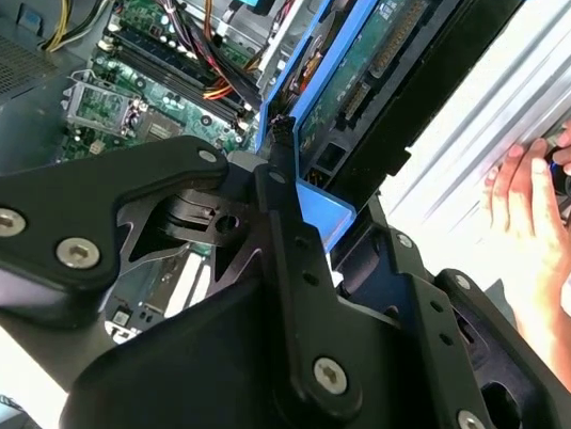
<question>Is pixel 22,1 or is pixel 344,351 the farther one from the camera? Reply in plain English.</question>
<answer>Of pixel 22,1 and pixel 344,351, the one with the larger depth is pixel 22,1.</answer>
<question>Of the two, pixel 44,344 and pixel 557,324, which one is farther back? Reply in plain English.</question>
<answer>Ranking pixel 44,344 and pixel 557,324 by depth, the farther comes out as pixel 557,324.</answer>
<question>Depth of pixel 52,112 minus depth of pixel 300,215? Measure in mm. Reply in plain English.</question>
<answer>Subtracting the depth of pixel 300,215 from that of pixel 52,112 gives 303 millimetres.</answer>
<question>How far does pixel 493,59 lie from the point of view of this shot? Measure in mm. Reply in plain English.</question>
<answer>Looking through the camera, pixel 493,59 is about 402 millimetres away.</answer>
<question>What's the distance between pixel 44,344 and pixel 22,1? Measure in mm. Reply in plain English.</question>
<answer>The distance of pixel 44,344 from pixel 22,1 is about 460 millimetres.</answer>
